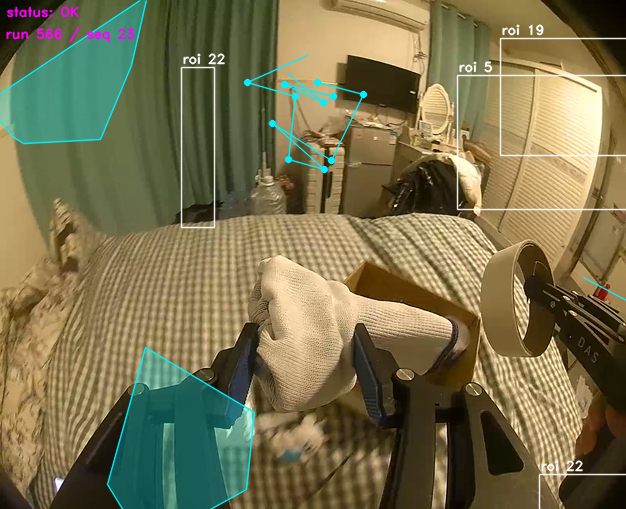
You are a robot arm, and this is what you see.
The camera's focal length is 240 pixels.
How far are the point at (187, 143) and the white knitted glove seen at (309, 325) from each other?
Approx. 2.216 metres
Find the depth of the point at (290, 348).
Approx. 0.104 metres
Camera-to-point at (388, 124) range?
Approx. 1.849 metres
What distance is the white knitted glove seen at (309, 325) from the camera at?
Approx. 0.115 metres
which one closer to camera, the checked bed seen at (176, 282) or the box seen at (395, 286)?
The box
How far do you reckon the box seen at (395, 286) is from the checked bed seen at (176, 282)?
Approx. 0.420 metres
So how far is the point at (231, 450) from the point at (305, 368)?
Approx. 0.272 metres
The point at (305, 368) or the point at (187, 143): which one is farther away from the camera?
The point at (187, 143)
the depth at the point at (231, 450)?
Approx. 0.250 metres
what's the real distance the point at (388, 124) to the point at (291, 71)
Approx. 0.995 metres
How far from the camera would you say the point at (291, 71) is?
Approx. 1.506 metres
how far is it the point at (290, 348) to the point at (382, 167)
Approx. 1.990 metres
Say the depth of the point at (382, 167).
Approx. 1.777 metres
